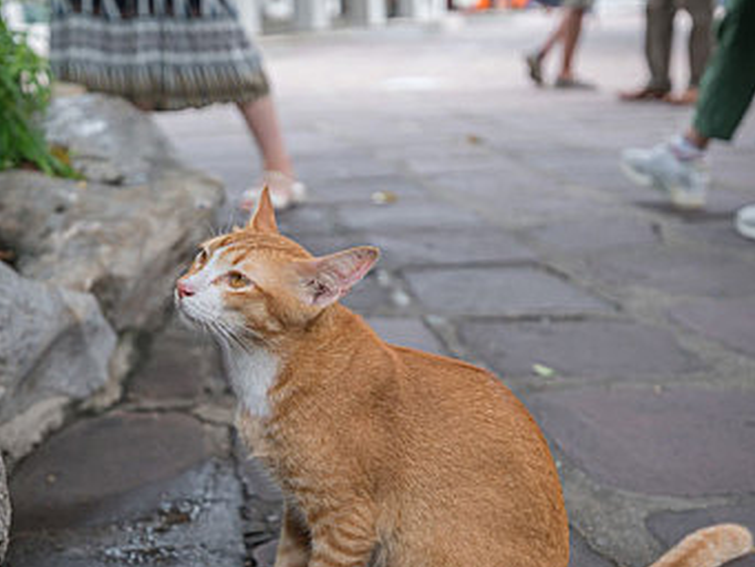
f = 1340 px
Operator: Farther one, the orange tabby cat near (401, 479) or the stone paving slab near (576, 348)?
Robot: the stone paving slab
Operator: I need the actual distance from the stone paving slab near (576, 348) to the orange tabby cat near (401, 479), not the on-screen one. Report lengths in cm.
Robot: 60.5 cm
